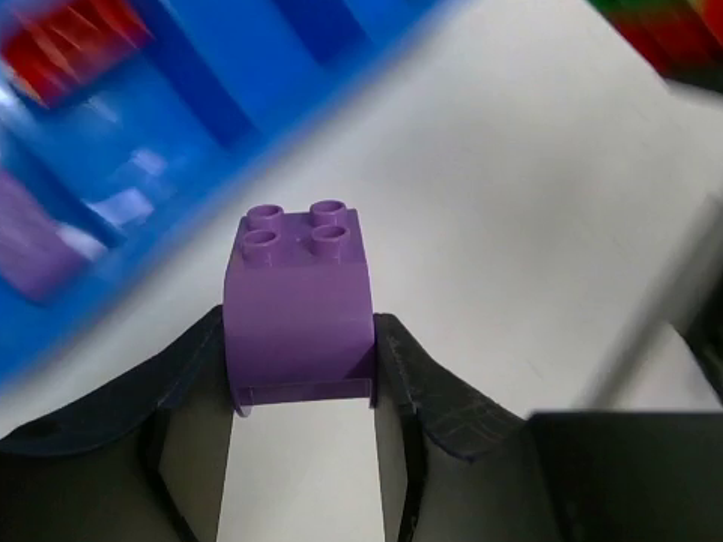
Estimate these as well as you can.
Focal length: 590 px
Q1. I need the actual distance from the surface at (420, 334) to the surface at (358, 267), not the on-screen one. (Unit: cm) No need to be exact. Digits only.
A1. 28

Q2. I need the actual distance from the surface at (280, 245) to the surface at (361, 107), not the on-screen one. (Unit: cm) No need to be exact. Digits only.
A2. 26

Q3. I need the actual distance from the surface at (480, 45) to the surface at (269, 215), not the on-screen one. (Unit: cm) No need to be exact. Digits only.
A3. 33

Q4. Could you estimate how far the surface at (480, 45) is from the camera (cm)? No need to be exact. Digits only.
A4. 43

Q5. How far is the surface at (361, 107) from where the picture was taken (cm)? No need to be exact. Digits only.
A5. 38

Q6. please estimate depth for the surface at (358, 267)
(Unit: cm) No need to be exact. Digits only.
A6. 13

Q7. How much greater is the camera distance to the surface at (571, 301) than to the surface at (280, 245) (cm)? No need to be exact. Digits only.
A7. 34

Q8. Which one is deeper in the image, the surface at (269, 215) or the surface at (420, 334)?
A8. surface at (420, 334)

